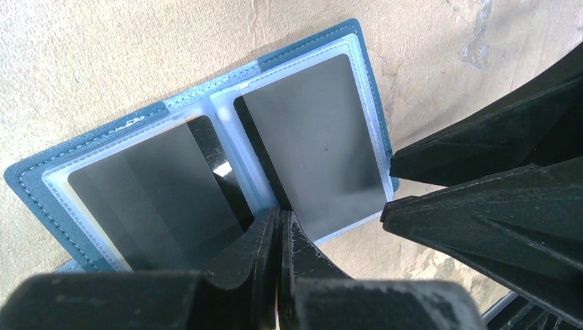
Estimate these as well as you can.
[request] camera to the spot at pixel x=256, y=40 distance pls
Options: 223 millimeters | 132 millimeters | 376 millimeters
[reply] 132 millimeters
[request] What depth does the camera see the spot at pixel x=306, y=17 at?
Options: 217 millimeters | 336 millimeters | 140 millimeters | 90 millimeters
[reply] 140 millimeters
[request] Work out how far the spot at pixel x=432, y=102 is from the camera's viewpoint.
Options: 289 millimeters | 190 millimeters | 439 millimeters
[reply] 190 millimeters
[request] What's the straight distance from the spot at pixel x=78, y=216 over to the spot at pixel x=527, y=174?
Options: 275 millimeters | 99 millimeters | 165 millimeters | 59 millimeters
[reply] 165 millimeters
